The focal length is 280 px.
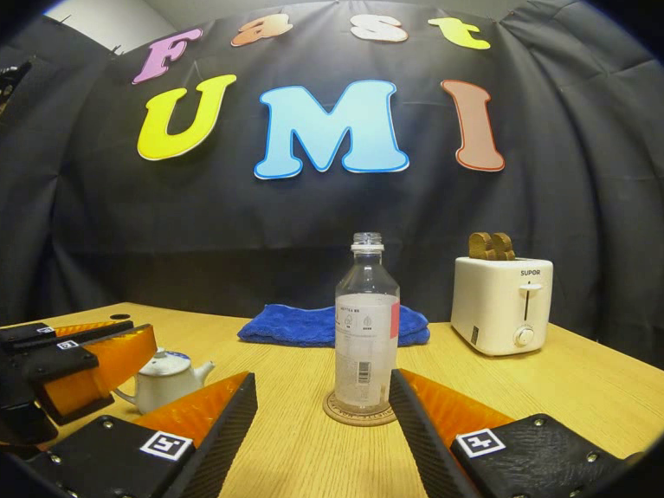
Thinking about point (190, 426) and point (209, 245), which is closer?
point (190, 426)

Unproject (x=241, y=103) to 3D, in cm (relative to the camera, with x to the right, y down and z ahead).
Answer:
(-24.8, -46.6, 64.3)

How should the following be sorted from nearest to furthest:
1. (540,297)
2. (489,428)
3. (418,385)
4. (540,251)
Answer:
1. (489,428)
2. (418,385)
3. (540,297)
4. (540,251)

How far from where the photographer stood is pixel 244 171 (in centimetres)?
64.0

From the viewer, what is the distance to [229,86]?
25.54 inches

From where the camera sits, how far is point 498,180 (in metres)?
0.603

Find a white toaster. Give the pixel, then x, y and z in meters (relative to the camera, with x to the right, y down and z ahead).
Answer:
(501,303), at (0.258, 0.090, 0.353)

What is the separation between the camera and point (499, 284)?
0.356 m

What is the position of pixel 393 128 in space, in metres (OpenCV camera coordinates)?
(0.155, -0.340, 0.616)

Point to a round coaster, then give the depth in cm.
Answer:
(357, 419), 23.6 cm

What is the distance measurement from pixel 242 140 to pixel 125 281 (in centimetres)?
59.5

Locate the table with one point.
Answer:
[319,494]

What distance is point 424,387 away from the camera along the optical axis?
114 millimetres

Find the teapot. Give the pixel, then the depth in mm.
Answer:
[159,385], 174 mm

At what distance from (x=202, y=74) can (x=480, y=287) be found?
1018 millimetres

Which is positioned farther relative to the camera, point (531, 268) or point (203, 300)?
point (203, 300)

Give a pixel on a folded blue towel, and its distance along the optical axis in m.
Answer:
[285,325], 0.519 m

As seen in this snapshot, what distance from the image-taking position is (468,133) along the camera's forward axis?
0.607m

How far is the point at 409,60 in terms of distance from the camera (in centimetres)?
61.5

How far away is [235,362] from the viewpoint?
384 mm

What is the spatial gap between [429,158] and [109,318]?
96.1 centimetres

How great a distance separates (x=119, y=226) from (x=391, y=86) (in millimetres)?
920
